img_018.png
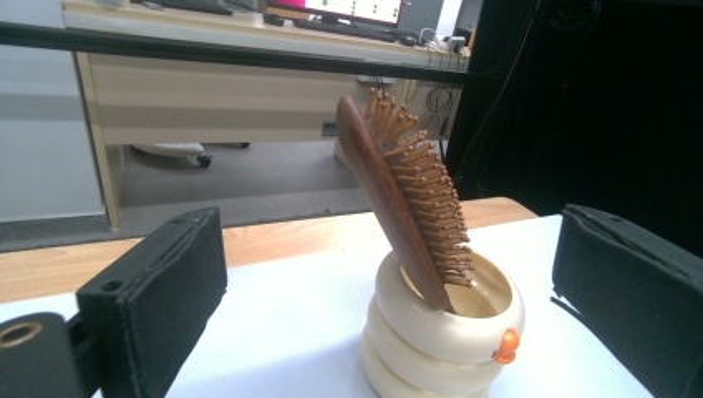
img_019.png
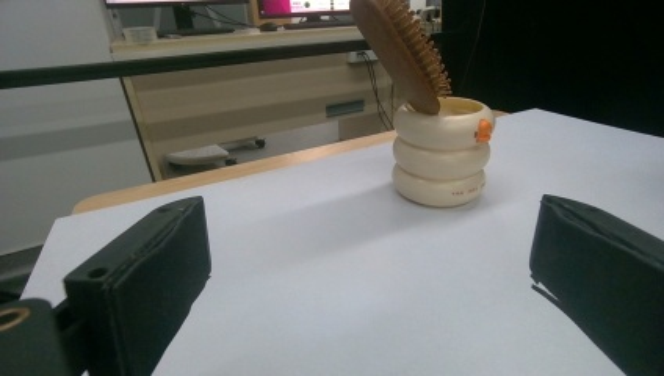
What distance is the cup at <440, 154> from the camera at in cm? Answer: 33.5
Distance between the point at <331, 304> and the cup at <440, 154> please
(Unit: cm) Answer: 18.1
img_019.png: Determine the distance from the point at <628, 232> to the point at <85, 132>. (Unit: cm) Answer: 148.8
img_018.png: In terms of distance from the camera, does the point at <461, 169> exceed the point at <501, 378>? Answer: yes
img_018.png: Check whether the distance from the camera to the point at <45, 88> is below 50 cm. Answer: no
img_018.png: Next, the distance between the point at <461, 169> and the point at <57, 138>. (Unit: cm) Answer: 141.2
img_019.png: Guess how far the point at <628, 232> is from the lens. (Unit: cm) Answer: 6.9
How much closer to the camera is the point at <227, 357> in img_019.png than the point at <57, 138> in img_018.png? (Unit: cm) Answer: 88.0
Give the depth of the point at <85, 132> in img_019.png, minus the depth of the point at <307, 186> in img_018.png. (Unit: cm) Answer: -63.8
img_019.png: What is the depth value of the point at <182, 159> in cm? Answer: 194.1
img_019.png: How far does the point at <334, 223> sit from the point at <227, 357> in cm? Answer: 16.6
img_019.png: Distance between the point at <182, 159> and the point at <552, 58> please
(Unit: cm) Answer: 187.6
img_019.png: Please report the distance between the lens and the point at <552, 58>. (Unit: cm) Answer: 136.6
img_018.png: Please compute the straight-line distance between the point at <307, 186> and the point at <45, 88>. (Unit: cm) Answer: 107.4
